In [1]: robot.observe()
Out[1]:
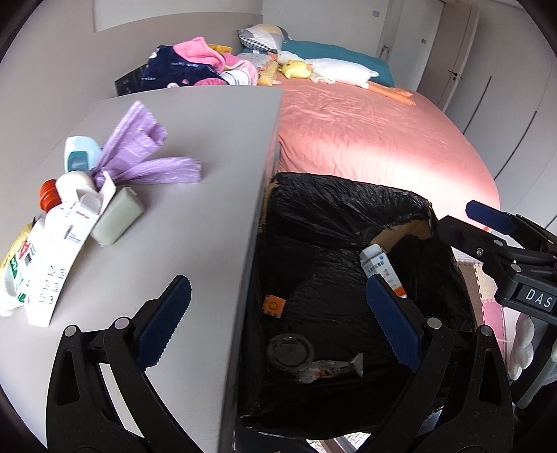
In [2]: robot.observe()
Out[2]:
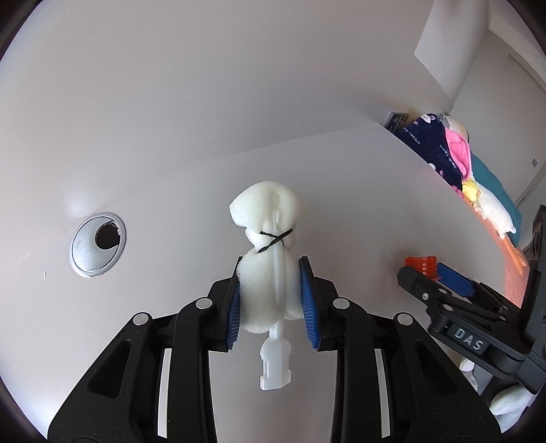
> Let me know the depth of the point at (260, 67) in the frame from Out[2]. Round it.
It's roughly 6 inches from the lens.
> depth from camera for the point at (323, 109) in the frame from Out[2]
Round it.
11 inches.
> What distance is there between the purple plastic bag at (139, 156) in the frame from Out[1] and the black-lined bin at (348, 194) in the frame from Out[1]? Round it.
Straight line: 13 inches.
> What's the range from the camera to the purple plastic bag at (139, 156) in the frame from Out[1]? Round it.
Its depth is about 6 inches.
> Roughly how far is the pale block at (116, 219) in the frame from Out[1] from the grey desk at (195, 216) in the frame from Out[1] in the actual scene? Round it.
My estimate is 3 inches.
